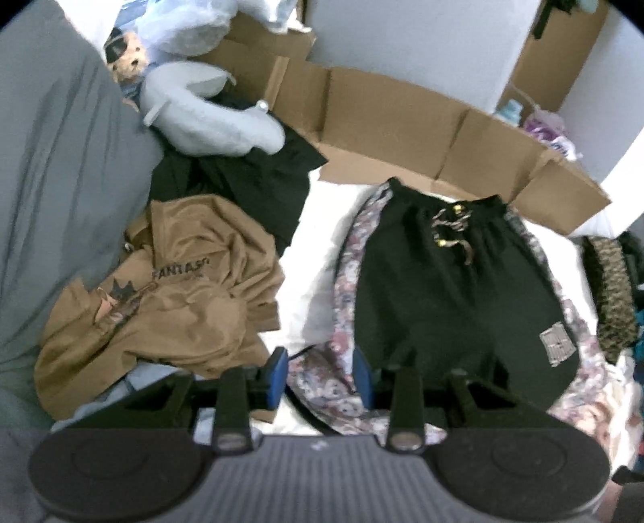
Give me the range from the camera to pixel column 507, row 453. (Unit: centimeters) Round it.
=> 5
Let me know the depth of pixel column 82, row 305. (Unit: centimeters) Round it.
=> 28
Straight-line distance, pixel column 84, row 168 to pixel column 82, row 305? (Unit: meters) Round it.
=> 0.19
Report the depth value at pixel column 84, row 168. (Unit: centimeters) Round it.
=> 30
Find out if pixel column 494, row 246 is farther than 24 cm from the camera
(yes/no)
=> Yes.
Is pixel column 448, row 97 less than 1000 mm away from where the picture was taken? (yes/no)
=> Yes.
